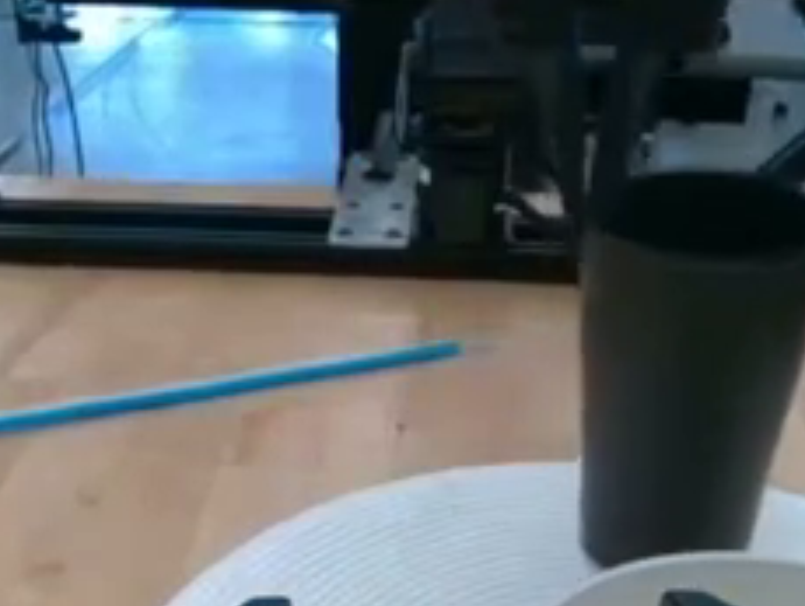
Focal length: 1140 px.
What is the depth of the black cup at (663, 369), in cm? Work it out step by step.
Real size ≈ 6.8 cm
Edge pixels: (586, 369), (799, 369)
Size in the image = 799 - 586 = 213 px
Distance from the camera = focal length * real size / size in the image = 1140 * 6.8 / 213 = 36.4 cm
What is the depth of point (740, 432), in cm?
37.8
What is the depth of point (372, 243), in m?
0.719
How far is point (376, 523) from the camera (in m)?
0.479
